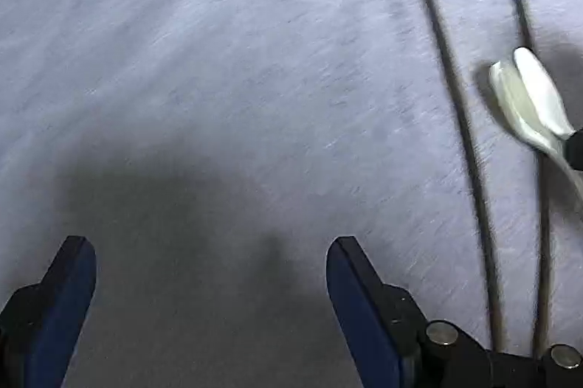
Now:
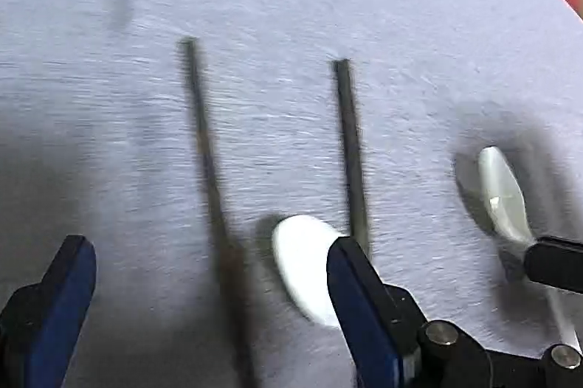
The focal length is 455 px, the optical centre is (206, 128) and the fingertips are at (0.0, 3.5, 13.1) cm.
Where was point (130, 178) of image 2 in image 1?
[390, 34]
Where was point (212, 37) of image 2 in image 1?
out of view
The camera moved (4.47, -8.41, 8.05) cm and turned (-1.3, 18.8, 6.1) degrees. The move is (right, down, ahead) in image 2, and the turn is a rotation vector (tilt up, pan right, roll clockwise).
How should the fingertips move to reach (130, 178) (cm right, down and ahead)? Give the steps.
In image 1: (390, 34)
Lens distortion: too large to triangulate
Depth ≈ 17.3 cm
Right of the camera = (x − centre x) × depth ÷ focal length = (130 − 206) × 17.3 ÷ 455 = -2.9 cm
Down from the camera = (y − centre y) × depth ÷ focal length = (178 − 128) × 17.3 ÷ 455 = 1.9 cm
From the fingertips = (right, down, depth) − fingertips = (-2.9, 1.9, 17.3) − (0.0, 3.5, 13.1) = (-2.9, -1.6, 4.2) cm
If I closed now, would that point be between the fingertips? no
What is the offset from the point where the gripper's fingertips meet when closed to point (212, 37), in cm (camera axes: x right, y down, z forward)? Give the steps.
In image 1: out of view, so can't triangulate
Depth ≈ 22.4 cm
Right of the camera = (x − centre x) × depth ÷ focal length = (212 − 206) × 22.4 ÷ 455 = 0.3 cm
Down from the camera = (y − centre y) × depth ÷ focal length = (37 − 128) × 22.4 ÷ 455 = -4.5 cm
From the fingertips = (right, down, depth) − fingertips = (0.3, -4.5, 22.4) − (0.0, 3.5, 13.1) = (0.3, -8.0, 9.3) cm
If I closed now, would that point be between the fingertips? no
